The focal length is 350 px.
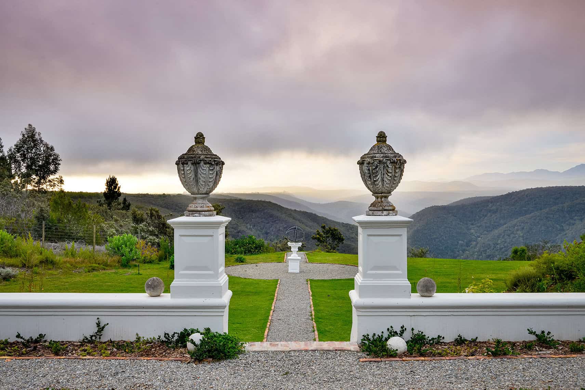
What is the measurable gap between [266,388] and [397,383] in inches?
46.9

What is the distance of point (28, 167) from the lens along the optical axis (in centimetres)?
2759

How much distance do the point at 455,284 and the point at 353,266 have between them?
15.7 feet

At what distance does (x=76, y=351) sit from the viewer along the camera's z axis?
151 inches

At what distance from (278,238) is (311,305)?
74.5 ft

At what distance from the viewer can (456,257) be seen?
20.5 meters

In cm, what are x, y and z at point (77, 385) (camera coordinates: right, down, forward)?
(-194, 172, 314)

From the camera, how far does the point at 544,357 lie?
3.64m

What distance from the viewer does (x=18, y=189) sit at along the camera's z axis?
23.9m

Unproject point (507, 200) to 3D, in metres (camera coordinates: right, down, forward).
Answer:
(16.34, 0.43, 26.47)

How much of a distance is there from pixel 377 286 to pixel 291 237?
9.36 m

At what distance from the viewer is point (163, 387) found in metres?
3.12

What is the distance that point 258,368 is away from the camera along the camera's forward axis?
349cm

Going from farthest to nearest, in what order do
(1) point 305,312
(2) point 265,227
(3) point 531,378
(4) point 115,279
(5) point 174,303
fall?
(2) point 265,227, (4) point 115,279, (1) point 305,312, (5) point 174,303, (3) point 531,378

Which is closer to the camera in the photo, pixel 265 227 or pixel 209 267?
pixel 209 267

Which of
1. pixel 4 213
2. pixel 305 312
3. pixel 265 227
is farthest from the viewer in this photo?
pixel 265 227

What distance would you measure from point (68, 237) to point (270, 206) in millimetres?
26455

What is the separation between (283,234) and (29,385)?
97.5 feet

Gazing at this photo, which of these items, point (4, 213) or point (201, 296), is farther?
point (4, 213)

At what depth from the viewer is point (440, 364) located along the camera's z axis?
3520 millimetres

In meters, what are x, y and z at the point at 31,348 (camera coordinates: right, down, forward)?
(-2.89, 1.71, 3.86)

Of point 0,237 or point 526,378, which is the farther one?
point 0,237

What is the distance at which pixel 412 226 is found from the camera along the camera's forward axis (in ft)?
75.9
